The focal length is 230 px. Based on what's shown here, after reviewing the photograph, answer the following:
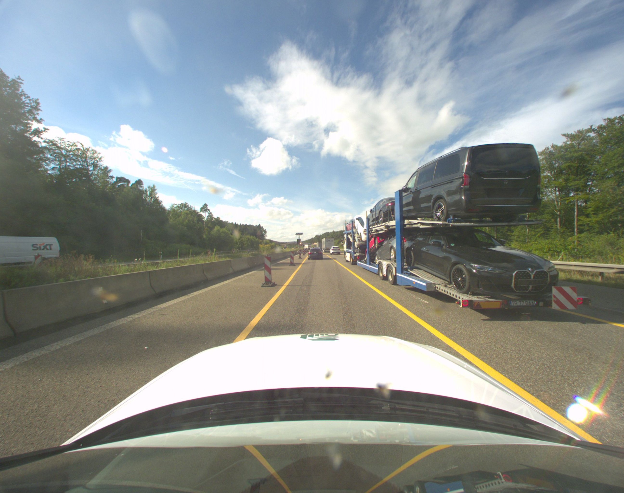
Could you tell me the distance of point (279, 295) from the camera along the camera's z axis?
7356 millimetres

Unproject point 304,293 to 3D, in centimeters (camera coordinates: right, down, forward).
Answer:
(-39, 157, 771)

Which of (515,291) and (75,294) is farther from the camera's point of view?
(75,294)

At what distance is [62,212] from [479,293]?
125 ft

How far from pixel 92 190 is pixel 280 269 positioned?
59418 mm

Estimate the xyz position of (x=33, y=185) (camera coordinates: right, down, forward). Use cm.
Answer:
(-2699, -561, 2228)

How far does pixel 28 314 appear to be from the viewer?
4409mm

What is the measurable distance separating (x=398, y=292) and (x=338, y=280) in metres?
3.47

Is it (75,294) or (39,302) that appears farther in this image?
(75,294)

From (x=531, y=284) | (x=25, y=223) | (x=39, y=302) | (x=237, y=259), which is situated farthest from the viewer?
(x=25, y=223)

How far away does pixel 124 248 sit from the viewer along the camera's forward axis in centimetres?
3300

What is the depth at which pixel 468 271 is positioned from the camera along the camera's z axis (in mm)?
5137

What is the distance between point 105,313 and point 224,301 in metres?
2.75

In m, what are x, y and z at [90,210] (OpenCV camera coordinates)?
(-29.56, -4.51, 30.54)

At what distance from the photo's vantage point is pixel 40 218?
73.5 feet

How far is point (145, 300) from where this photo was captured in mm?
7142

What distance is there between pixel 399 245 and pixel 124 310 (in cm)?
854

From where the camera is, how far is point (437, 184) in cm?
644

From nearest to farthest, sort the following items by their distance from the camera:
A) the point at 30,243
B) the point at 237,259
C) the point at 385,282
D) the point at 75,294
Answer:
the point at 75,294
the point at 385,282
the point at 237,259
the point at 30,243

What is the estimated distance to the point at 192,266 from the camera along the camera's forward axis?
33.8 ft

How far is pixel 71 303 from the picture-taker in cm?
518

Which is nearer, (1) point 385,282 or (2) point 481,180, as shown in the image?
(2) point 481,180

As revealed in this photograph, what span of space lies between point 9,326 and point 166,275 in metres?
4.41
